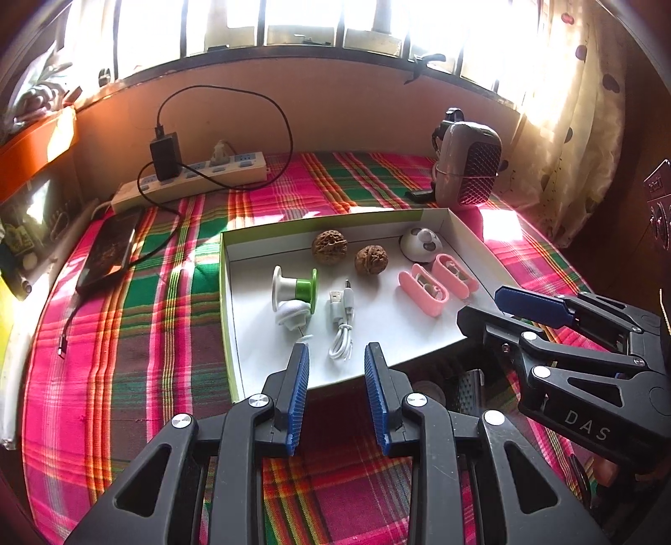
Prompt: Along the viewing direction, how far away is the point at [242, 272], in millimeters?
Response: About 217 millimeters.

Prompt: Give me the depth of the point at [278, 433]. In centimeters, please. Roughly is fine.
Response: The point at [278, 433] sits about 7 centimeters away.

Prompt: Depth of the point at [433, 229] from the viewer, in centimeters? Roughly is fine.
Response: It's 28 centimeters away.

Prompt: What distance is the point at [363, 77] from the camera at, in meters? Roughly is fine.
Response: Roughly 0.36 meters.

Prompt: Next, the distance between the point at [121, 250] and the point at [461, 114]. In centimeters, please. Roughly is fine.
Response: I'd say 48 centimeters.

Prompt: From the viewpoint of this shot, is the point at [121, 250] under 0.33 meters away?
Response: Yes.

